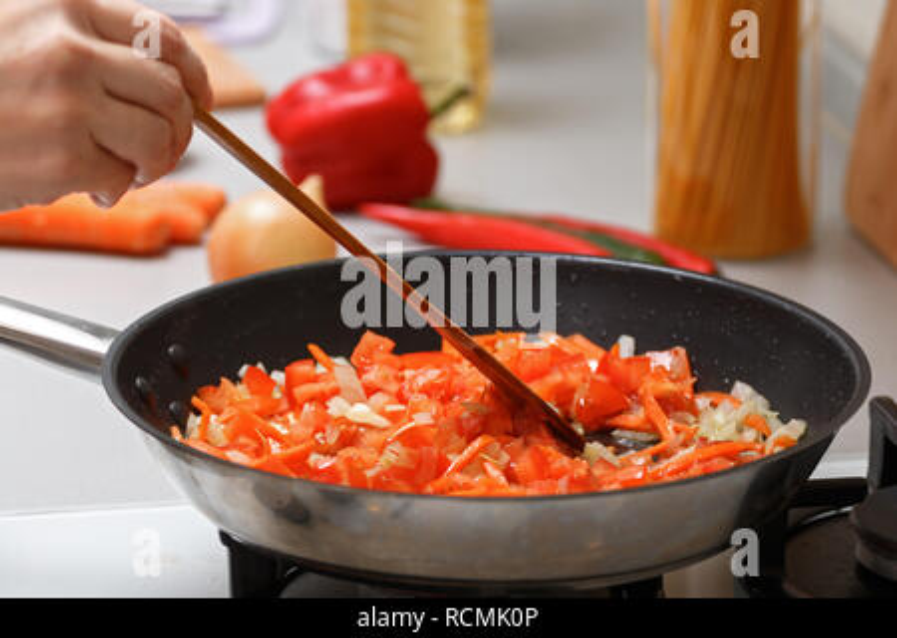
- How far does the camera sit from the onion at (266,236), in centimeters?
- Depth: 108 cm.
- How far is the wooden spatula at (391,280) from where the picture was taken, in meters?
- The depth is 0.78 m.
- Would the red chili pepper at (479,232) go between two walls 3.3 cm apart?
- yes
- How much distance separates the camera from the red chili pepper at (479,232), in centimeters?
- Depth: 116 cm.
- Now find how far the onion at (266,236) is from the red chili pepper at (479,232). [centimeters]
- About 13 cm, straight-line.
